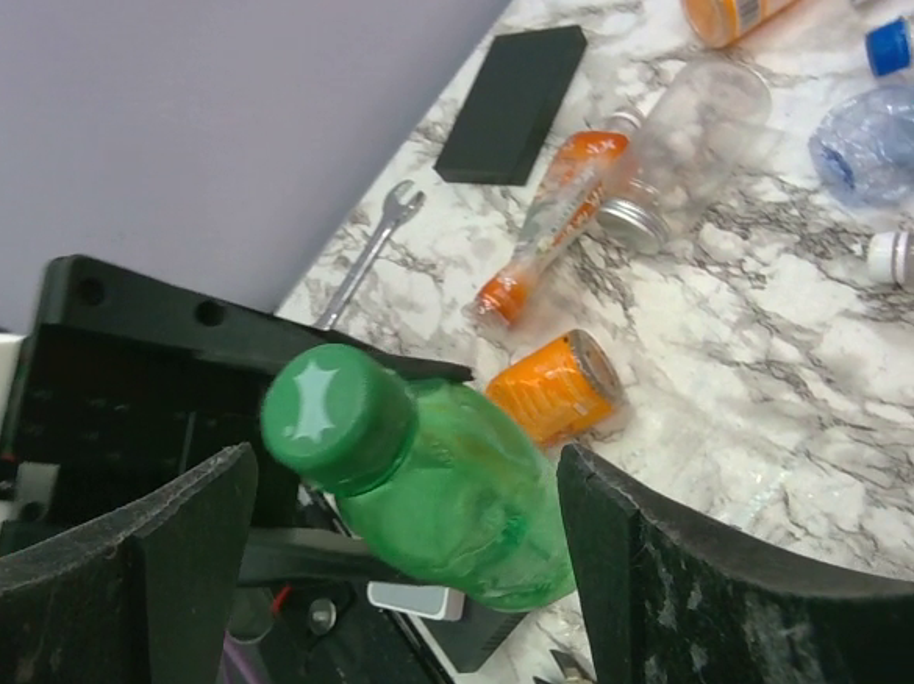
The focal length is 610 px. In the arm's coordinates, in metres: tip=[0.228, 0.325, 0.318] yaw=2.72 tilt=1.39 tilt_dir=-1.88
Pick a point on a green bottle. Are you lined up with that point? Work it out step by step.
Green bottle: at (435, 477)
Where the gripper would land, going straight down: (404, 459)
Offset right in the image ≈ 0.006 m
Offset up in the image ≈ -0.004 m
Image right, in the arm's axes = (cos(yaw), sin(yaw)) = (cos(2.72), sin(2.72)) = (-0.912, 0.409)
Image up, in the arm's axes = (-sin(yaw), cos(yaw)) = (-0.409, -0.912)
Move = offset right × image right + offset up × image up = 0.006 × (-0.912, 0.409) + (-0.004) × (-0.409, -0.912) = (-0.004, 0.006) m
New position = tip + move = (0.228, 0.325) + (-0.004, 0.006) = (0.224, 0.331) m
Length of the move = √((-0.004)² + 0.006²) = 0.007 m
Lined up (within 0.02 m)? 0.007 < 0.02, so yes
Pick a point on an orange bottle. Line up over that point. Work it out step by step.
Orange bottle: at (567, 195)
Where the gripper would land, going straight down: (404, 459)
Offset right in the image ≈ -0.017 m, ignoring height (the point only appears right of the landing spot because of the viewpoint)
Offset up in the image ≈ 0.290 m
Image right, in the arm's axes = (cos(yaw), sin(yaw)) = (cos(2.72), sin(2.72)) = (-0.912, 0.409)
Image up, in the arm's axes = (-sin(yaw), cos(yaw)) = (-0.409, -0.912)
Move = offset right × image right + offset up × image up = -0.017 × (-0.912, 0.409) + 0.290 × (-0.409, -0.912) = (-0.103, -0.271) m
New position = tip + move = (0.228, 0.325) + (-0.103, -0.271) = (0.125, 0.054) m
Length of the move = √((-0.103)² + (-0.271)²) = 0.290 m
Lined up already (within 0.02 m)? 0.290 ≥ 0.02, so no
